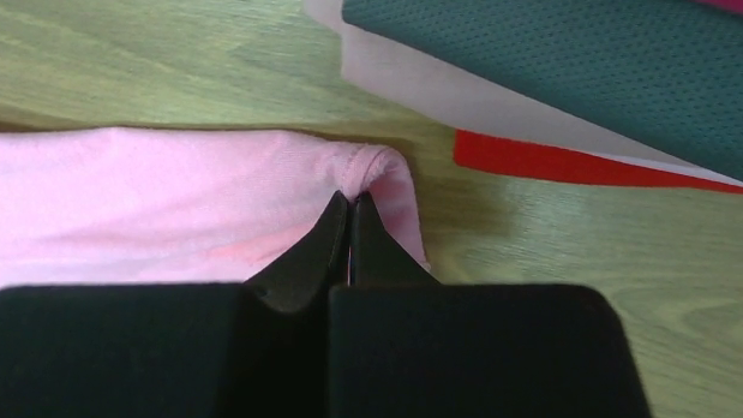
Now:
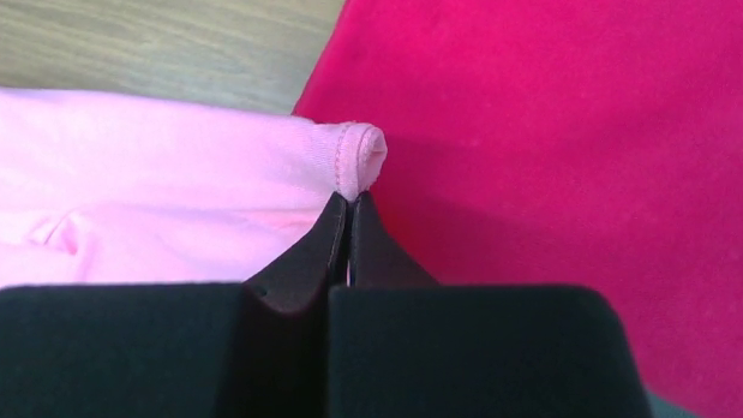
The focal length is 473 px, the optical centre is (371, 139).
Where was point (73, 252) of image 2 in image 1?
out of view
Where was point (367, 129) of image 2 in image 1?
moved
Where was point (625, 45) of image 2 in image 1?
out of view
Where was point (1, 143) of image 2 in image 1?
out of view
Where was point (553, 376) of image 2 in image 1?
on the gripper
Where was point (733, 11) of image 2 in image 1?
out of view
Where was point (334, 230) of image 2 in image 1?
on the gripper
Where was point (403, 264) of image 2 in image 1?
on the gripper
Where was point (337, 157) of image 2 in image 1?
moved
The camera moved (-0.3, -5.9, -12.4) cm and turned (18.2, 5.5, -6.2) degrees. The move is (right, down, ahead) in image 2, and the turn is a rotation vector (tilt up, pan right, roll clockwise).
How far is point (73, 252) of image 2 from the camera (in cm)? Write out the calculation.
Same point in image 1: out of view, so can't triangulate
Estimated depth ≈ 20.7 cm
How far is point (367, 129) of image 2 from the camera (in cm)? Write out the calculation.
Same point in image 1: it moved, so can't triangulate
Estimated depth ≈ 14.7 cm
